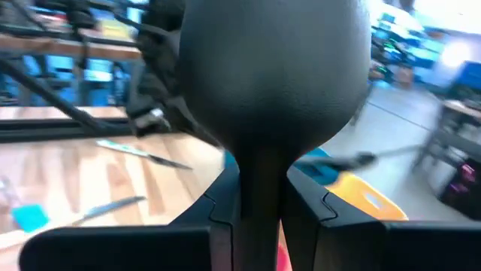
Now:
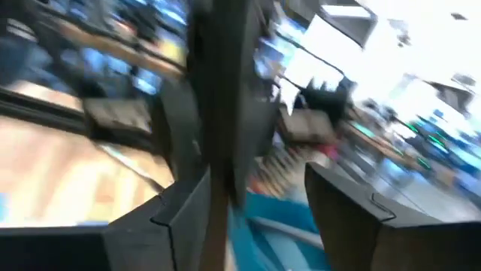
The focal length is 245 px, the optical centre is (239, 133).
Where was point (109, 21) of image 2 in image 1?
[35, 16]
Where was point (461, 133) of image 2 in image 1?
[410, 31]
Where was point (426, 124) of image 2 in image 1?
[378, 31]
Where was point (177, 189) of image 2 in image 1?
on the gripper
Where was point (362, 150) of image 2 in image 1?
hidden
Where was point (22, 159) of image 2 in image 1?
[36, 173]
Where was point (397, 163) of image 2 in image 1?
hidden
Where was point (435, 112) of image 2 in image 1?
[384, 17]
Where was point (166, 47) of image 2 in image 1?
[108, 28]
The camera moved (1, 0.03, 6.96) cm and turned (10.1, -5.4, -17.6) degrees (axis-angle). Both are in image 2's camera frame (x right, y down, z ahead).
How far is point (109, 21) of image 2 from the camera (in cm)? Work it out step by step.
Same point in image 1: (35, 16)
Lens distortion: small
With the camera's turn undone = (35, 16) rotated by (-10.1, 5.4, 17.6) degrees = (116, 26)
Disparity in x = 116 − 109 = 7 px, too small to triangulate
Estimated depth ≈ 150.7 cm
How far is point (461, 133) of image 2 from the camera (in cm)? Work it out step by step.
Same point in image 1: (410, 31)
Lens distortion: small
With the camera's turn undone = (410, 31) rotated by (-10.1, 5.4, 17.6) degrees = (457, 133)
Disparity in x = 457 − 461 = -4 px, too small to triangulate
Estimated depth ≈ 355.2 cm
